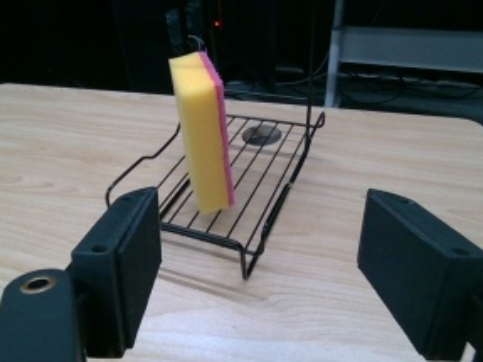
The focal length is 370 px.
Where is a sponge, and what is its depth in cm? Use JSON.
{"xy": [194, 76], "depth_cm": 25.4}
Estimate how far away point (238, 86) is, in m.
2.082
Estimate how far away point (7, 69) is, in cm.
127.1
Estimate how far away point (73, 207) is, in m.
0.389
